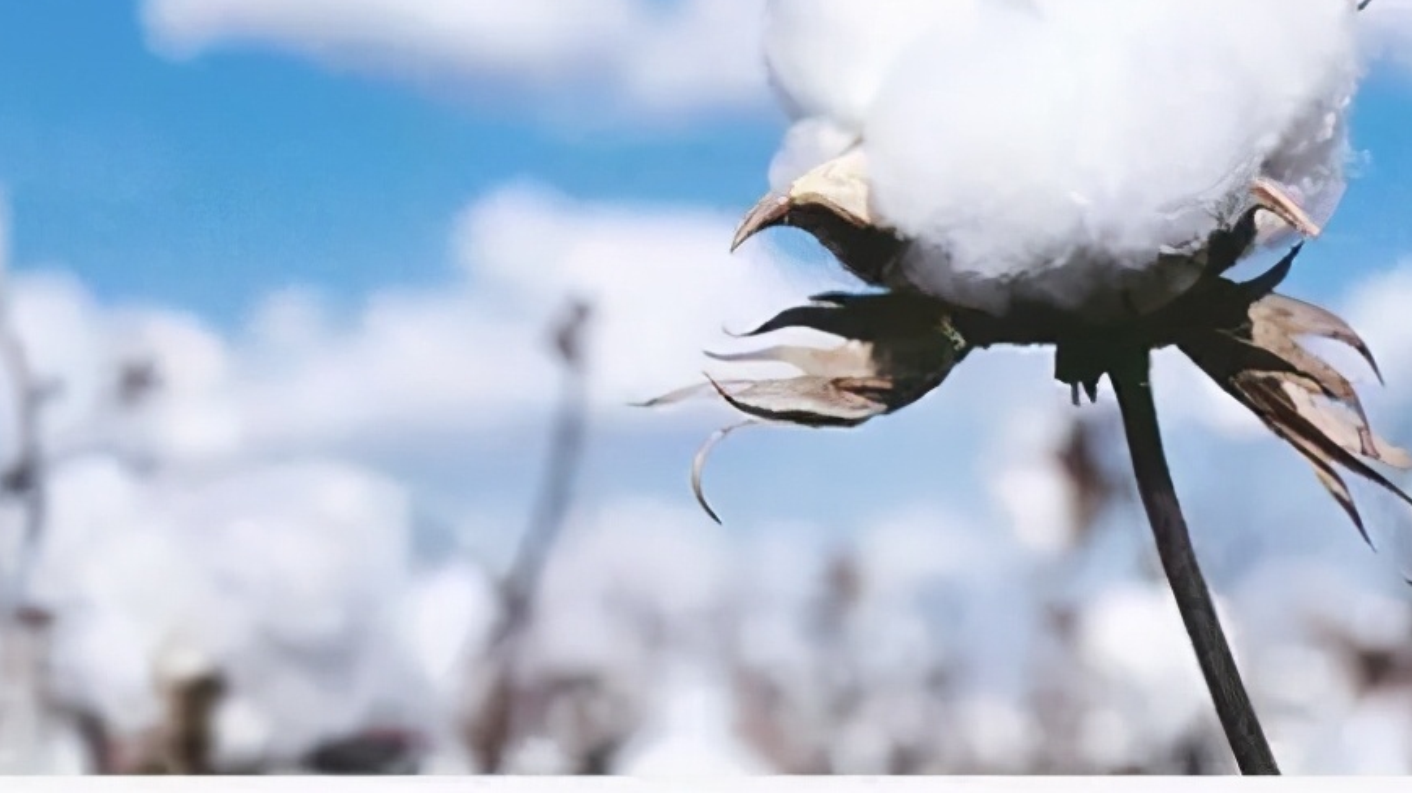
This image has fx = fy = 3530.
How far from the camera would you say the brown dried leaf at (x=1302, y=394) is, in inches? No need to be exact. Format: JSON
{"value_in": 18}
